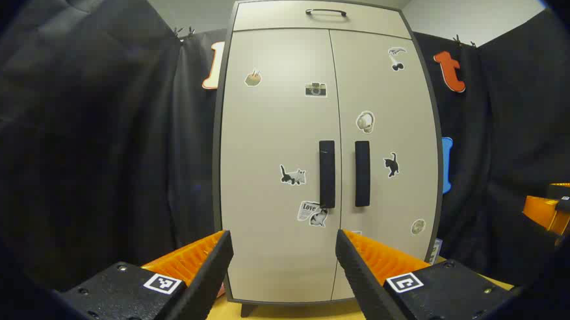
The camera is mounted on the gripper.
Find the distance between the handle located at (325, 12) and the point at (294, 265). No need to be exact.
Just about 714 mm.
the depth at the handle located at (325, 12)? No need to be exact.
It's 414 mm away.
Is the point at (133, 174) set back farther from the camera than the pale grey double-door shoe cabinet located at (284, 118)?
Yes
